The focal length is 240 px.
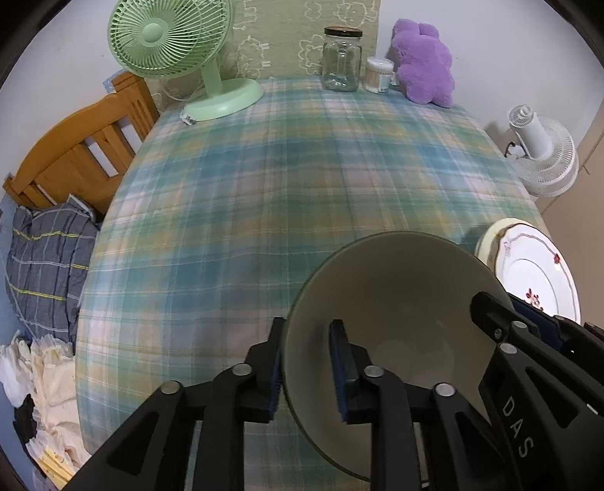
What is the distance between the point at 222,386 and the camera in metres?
0.06

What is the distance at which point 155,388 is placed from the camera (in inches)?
6.35

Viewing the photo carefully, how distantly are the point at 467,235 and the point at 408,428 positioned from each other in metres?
0.26

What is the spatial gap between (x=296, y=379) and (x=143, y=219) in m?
0.29

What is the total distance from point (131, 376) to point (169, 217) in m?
0.19

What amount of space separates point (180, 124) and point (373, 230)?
16.12 inches

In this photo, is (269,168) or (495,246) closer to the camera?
(495,246)

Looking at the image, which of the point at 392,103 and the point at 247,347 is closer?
the point at 247,347

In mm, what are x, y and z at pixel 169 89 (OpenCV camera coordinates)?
(-334, -402, 436)

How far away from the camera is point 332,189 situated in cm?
26.7

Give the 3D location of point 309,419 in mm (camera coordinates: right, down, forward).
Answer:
(3, 69, 76)

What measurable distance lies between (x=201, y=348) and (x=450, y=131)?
19.92 inches

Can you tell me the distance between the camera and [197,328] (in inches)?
7.57

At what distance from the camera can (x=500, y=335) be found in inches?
3.21

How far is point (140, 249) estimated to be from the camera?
23.8cm

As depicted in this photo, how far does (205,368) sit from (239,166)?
0.24 metres

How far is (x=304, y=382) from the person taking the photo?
0.09 m

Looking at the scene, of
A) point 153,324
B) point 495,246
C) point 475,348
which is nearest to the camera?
point 475,348

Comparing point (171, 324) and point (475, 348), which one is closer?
point (475, 348)

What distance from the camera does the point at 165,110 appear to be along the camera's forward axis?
1.417 feet

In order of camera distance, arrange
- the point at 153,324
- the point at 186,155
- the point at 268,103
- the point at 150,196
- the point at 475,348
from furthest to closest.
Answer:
the point at 268,103, the point at 186,155, the point at 150,196, the point at 153,324, the point at 475,348

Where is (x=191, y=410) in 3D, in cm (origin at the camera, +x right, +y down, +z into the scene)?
(-3.7, 5.3, 5.7)

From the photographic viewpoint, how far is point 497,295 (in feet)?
0.32
